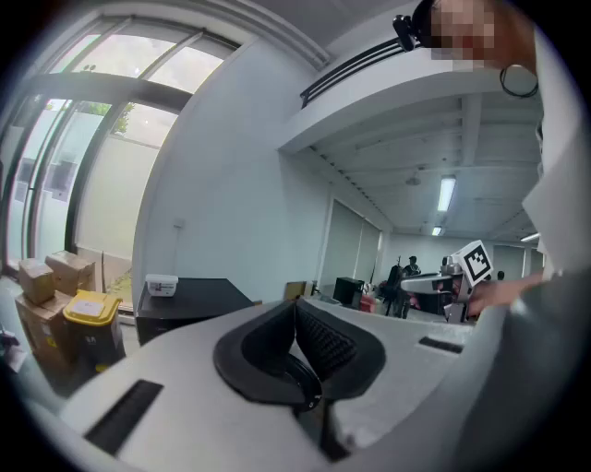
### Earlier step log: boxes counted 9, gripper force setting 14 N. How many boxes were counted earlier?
The earlier step counted 9 boxes.

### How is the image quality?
Slightly soft, with strong fisheye distortion and dark corners.

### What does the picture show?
A fisheye view of a white-walled room with black gripper jaws over a pale surface, a person at the right holding a device with a marker cube, and boxes and a yellow-lidded bin by tall windows at the left.

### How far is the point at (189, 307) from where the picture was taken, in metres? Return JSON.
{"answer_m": 0.54}

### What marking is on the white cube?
It has a black and white square marker pattern, like a fiducial tag.

